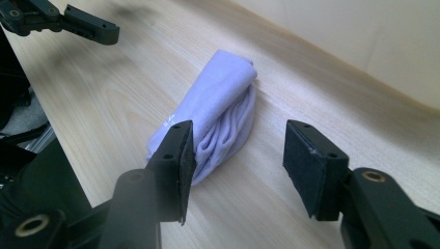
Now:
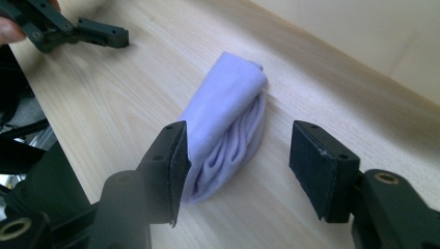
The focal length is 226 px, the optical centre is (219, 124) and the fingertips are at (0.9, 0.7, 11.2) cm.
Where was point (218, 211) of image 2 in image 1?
[210, 197]
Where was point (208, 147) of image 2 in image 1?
[201, 132]
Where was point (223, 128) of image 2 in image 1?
[216, 115]
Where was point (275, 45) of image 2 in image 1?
[265, 46]
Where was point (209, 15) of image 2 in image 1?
[205, 20]
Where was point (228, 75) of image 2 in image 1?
[221, 69]
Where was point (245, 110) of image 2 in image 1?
[237, 100]
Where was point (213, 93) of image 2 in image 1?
[206, 87]
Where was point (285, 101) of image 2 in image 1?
[274, 95]
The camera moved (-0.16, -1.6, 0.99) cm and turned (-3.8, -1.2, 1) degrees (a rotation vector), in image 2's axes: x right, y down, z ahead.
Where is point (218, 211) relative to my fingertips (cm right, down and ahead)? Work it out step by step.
Same point in image 1: (210, 197)
Lens distortion: small
Without the rotation = (210, 197) rotated by (3.8, 1.2, -1) degrees = (216, 181)
Shift in y = 181 - 211 = -30 px
Pixels from centre = 181 - 124 = 57 px
Depth = (focal length · move down - pixels from centre · move ahead) / shift = (226 · (-1.6) - 57 · 0.99) / (-30) = (-361.6 - 56.43) / (-30) = -418.03 / (-30) = 13.9 cm
Right of the camera = (x - centre x) · depth / focal length = (218 - 219) · 13.9 / 226 = -0.1 cm
Down from the camera = (y - centre y) · depth / focal length = (211 - 124) · 13.9 / 226 = 5.4 cm
Offset = (right, down, depth) - fingertips = (-0.1, 5.4, 13.9) - (0.9, 0.7, 11.2) = (-1.0, 4.7, 2.7) cm
Between the fingers? no
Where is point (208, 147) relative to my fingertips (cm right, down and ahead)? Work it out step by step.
Same point in image 1: (201, 132)
Lens distortion: small
Without the rotation = (201, 132) rotated by (3.8, 1.2, -1) degrees = (206, 117)
Shift in y = 117 - 147 = -30 px
Pixels from centre = 117 - 124 = -7 px
Depth = (focal length · move down - pixels from centre · move ahead) / shift = (226 · (-1.6) - (-7) · 0.99) / (-30) = (-361.6 - (-6.93)) / (-30) = -354.67 / (-30) = 11.8 cm
Right of the camera = (x - centre x) · depth / focal length = (208 - 219) · 11.8 / 226 = -0.6 cm
Down from the camera = (y - centre y) · depth / focal length = (147 - 124) · 11.8 / 226 = 1.2 cm
Offset = (right, down, depth) - fingertips = (-0.6, 1.2, 11.8) - (0.9, 0.7, 11.2) = (-1.5, 0.5, 0.6) cm
Between the fingers? yes
